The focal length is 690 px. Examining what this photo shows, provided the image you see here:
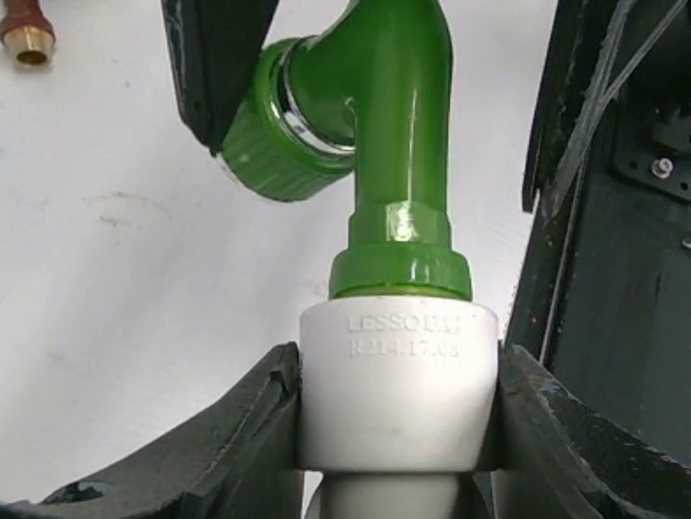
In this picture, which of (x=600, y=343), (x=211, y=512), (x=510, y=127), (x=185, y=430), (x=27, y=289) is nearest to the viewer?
(x=211, y=512)

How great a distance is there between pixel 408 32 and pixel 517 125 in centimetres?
34.0

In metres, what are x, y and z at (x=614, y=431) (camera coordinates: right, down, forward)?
(0.038, 0.024, 0.093)

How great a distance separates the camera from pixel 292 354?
0.444 feet

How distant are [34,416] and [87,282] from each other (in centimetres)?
7.1

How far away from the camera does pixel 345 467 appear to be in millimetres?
114

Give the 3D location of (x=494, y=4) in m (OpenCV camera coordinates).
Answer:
(0.107, -0.182, 0.489)

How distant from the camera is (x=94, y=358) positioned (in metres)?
0.361

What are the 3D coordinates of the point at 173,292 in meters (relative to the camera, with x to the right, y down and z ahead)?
(-0.092, 0.018, 0.380)

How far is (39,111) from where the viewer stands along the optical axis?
0.399 m

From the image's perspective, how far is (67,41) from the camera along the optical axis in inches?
16.39

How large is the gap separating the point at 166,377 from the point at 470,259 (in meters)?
0.188

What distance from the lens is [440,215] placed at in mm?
130

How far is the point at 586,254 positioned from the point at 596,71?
335 mm

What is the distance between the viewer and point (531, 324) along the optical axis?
41.8 cm

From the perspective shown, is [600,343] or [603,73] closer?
[603,73]

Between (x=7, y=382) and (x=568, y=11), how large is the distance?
32.6 cm

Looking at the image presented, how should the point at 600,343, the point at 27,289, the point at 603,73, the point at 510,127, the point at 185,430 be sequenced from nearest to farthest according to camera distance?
the point at 185,430
the point at 603,73
the point at 27,289
the point at 600,343
the point at 510,127

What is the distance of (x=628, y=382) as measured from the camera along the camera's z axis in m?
0.409

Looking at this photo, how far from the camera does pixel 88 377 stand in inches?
14.10

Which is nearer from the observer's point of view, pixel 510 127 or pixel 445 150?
pixel 445 150

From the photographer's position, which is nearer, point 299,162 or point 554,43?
point 554,43

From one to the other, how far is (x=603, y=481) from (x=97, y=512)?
5.2 cm
